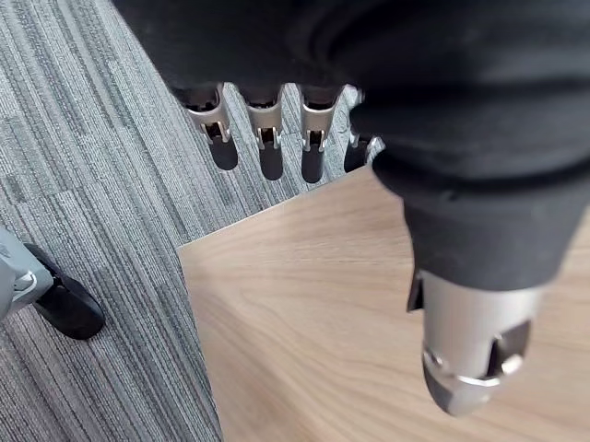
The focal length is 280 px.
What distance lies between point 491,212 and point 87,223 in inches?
25.20

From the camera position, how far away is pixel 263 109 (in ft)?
0.441

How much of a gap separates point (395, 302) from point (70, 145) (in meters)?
0.652

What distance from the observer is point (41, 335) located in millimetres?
460

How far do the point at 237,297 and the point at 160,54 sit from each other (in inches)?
10.10

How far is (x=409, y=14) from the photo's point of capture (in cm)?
4.0

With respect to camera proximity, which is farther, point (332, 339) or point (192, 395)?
point (192, 395)

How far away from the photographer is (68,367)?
472 millimetres

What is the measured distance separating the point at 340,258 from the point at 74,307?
1.728 feet

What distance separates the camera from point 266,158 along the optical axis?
178 millimetres

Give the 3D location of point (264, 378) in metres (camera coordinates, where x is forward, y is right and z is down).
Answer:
(0.272, -0.038, 0.147)

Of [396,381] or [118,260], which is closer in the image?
[396,381]

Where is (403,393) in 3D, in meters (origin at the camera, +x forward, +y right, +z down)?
(0.121, 0.044, 0.072)

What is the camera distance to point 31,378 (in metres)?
0.445

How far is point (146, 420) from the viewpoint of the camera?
518 mm

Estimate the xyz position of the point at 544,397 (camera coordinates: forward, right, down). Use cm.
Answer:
(7.6, 6.7, 4.7)

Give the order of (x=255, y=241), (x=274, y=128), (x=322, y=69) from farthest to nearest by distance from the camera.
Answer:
(x=255, y=241), (x=274, y=128), (x=322, y=69)

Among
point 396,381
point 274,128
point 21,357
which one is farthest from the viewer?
point 21,357

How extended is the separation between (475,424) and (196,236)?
23.54 inches

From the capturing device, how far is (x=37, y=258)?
1.490 ft

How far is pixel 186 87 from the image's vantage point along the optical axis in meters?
0.082

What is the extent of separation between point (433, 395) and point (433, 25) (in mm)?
84

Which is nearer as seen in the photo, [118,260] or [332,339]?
[332,339]
